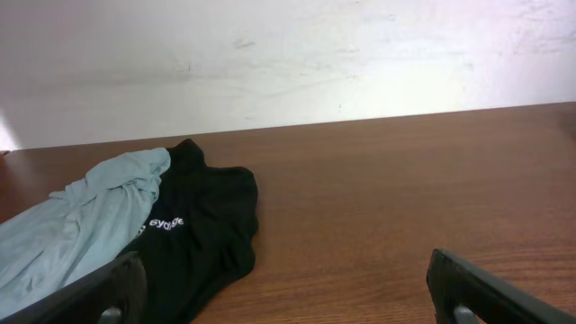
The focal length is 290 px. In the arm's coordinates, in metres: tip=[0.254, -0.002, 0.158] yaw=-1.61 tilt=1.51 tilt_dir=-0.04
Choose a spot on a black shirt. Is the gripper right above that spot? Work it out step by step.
Black shirt: pixel (202, 235)
Spot straight below the gripper: below the picture
Offset right in the picture ~ -0.103 m
Offset up in the picture ~ 0.171 m
Picture right, in the arm's axes = (cos(yaw), sin(yaw)) = (cos(-1.61), sin(-1.61)) = (-0.039, -0.999)
Picture up, in the arm's axes = (-sin(yaw), cos(yaw)) = (0.999, -0.039)
Move = offset right * picture right + offset up * picture up = -0.103 * (-0.039, -0.999) + 0.171 * (0.999, -0.039) = (0.175, 0.096) m
Goal = tip + move = (0.254, -0.002) + (0.175, 0.096) = (0.429, 0.094) m
Distance to move = sqrt(0.175**2 + 0.096**2) = 0.200 m
Lined up (within 0.02 m)? 0.200 >= 0.02, so no
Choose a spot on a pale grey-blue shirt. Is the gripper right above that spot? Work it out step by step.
Pale grey-blue shirt: pixel (80, 220)
Spot straight below the gripper: below the picture
Offset right in the picture ~ -0.256 m
Offset up in the picture ~ 0.200 m
Picture right, in the arm's axes = (cos(yaw), sin(yaw)) = (cos(-1.61), sin(-1.61)) = (-0.039, -0.999)
Picture up, in the arm's axes = (-sin(yaw), cos(yaw)) = (0.999, -0.039)
Move = offset right * picture right + offset up * picture up = -0.256 * (-0.039, -0.999) + 0.200 * (0.999, -0.039) = (0.210, 0.248) m
Goal = tip + move = (0.254, -0.002) + (0.210, 0.248) = (0.464, 0.246) m
Distance to move = sqrt(0.210**2 + 0.248**2) = 0.325 m
Lined up (within 0.02 m)? 0.325 >= 0.02, so no
